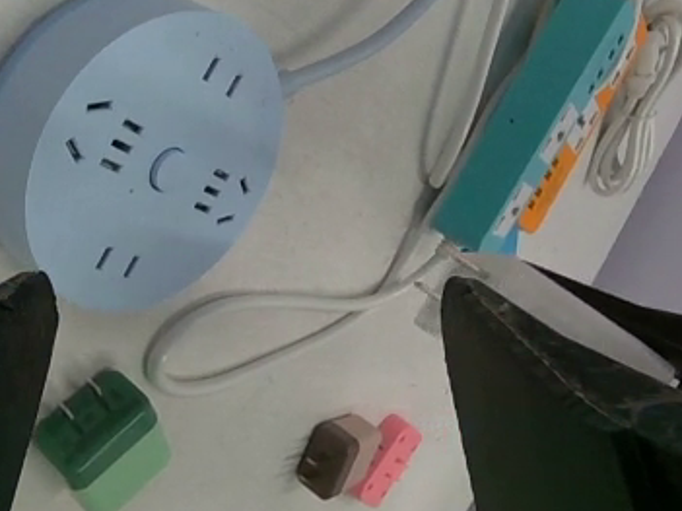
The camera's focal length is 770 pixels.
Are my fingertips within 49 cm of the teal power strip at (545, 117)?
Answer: Yes.
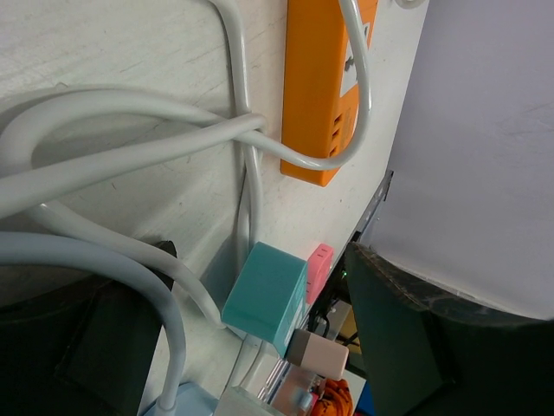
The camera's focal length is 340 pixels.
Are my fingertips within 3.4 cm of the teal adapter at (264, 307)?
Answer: No.
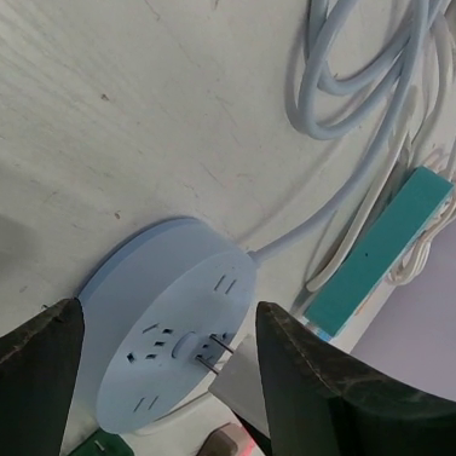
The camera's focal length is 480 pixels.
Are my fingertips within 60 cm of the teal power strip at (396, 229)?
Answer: Yes.
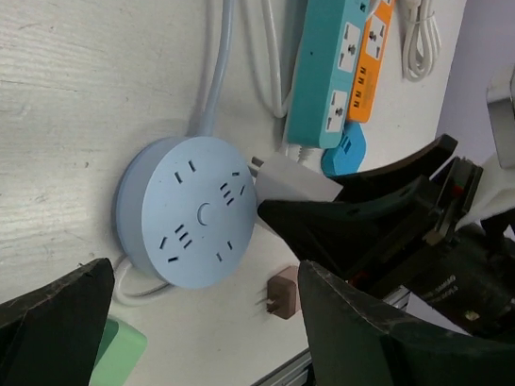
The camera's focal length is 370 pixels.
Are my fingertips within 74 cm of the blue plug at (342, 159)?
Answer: Yes.
